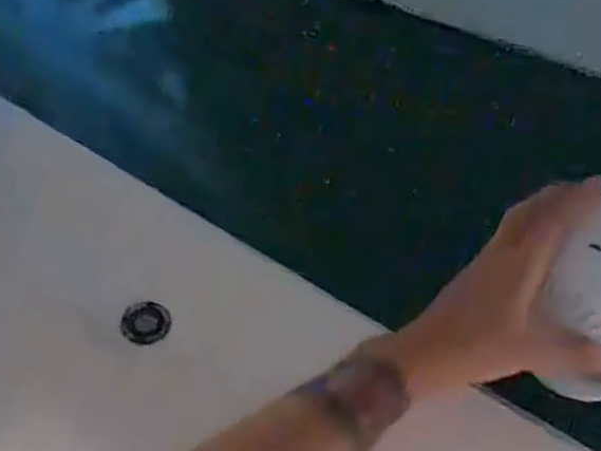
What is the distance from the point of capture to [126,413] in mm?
661

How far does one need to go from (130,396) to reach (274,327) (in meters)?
0.158

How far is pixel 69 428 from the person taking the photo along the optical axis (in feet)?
2.048

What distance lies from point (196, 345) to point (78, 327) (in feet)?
0.390

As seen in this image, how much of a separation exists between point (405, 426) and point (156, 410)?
26.4cm

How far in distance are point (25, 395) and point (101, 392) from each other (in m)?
0.074

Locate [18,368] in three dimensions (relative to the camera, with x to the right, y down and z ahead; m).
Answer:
(-0.237, 0.121, 0.594)

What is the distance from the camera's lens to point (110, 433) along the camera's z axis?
0.649 metres

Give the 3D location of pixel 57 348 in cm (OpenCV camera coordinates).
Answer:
(-21.4, 10.9, 62.7)

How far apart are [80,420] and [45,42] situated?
1.113m

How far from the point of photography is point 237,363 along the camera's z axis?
718 millimetres

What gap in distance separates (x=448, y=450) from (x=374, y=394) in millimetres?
160

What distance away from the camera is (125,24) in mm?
1364

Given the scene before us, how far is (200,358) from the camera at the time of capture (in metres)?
0.706

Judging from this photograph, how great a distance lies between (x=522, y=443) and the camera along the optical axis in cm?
50.1

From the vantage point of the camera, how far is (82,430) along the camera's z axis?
2.076 feet

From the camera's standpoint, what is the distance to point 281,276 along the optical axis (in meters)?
0.738

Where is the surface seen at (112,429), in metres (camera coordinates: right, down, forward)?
(-0.174, 0.189, 0.651)
